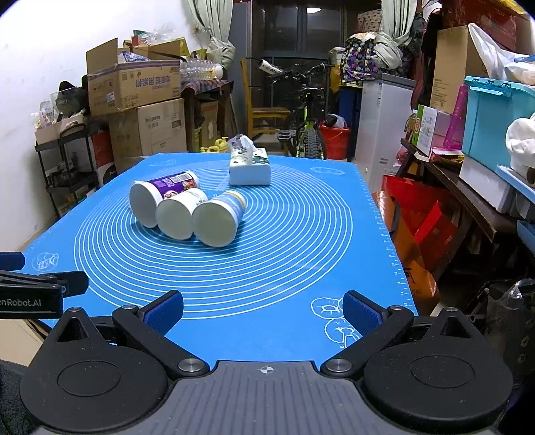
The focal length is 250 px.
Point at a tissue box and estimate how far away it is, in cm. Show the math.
Pixel: (249, 167)
Endpoints: (230, 160), (268, 160)
Size in the image = 268 - 230 = 38 px
Actual size ~ 8.4 cm
Distance from the camera = focal length * actual size / size in the image = 250 * 8.4 / 38 = 55.3 cm
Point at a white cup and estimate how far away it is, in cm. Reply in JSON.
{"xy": [179, 214], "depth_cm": 34.8}
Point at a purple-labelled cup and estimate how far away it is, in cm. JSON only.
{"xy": [157, 197], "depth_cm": 36.3}
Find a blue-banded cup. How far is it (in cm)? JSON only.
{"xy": [217, 219], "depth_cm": 33.4}
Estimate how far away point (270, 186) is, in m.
0.54
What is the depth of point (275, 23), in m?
2.26
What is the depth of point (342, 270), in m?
0.32
